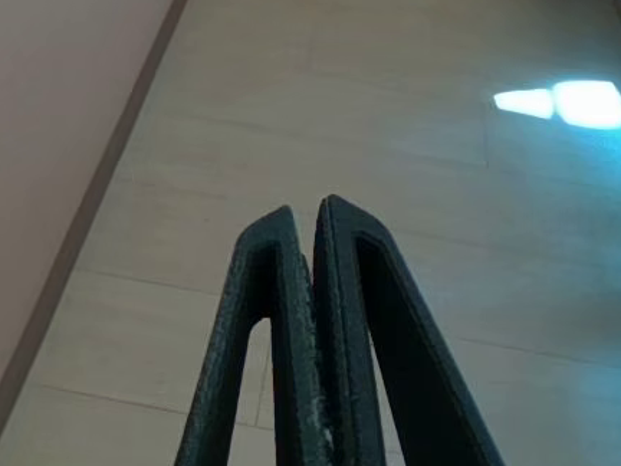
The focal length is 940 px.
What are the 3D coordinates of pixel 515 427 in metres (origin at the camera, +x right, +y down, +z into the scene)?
(0.236, 0.227, 1.107)

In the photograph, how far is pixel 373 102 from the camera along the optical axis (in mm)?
1620

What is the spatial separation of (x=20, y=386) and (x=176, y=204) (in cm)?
38.7

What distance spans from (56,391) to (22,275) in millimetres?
139

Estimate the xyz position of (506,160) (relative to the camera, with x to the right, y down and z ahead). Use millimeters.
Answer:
(312, -115, 1549)

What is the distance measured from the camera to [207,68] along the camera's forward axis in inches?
63.80

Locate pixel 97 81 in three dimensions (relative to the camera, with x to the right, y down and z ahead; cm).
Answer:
(-27.5, -19.5, 120.3)

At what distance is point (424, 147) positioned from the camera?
1542 millimetres

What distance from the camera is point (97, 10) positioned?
1150 millimetres

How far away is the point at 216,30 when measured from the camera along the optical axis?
5.662ft

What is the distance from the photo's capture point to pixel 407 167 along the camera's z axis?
4.882 feet

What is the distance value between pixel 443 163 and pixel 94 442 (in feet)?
2.507

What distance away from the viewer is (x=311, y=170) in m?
1.437

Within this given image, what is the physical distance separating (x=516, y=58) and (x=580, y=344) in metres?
0.765

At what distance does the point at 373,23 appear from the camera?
1.853 m

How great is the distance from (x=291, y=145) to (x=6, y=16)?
69.8 centimetres

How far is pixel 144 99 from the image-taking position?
150.9 cm

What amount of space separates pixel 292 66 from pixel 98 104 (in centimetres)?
52.6
